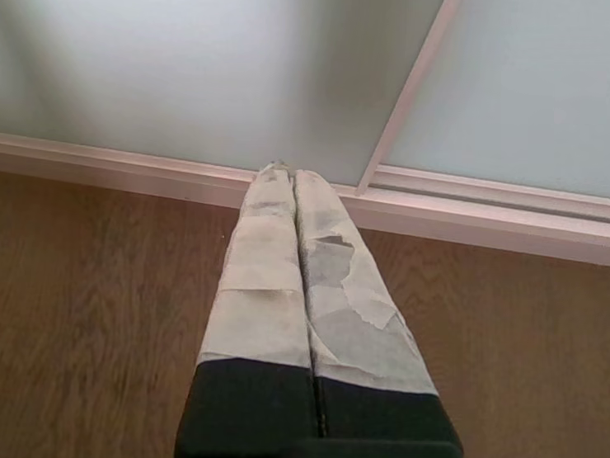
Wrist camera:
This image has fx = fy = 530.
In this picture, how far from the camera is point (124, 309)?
About 26.1 inches from the camera.
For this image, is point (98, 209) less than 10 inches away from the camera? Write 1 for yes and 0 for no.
0
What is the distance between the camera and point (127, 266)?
Roughly 27.0 inches.
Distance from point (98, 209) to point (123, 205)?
My estimate is 1.4 inches.
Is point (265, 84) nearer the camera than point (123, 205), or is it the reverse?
Closer: point (265, 84)
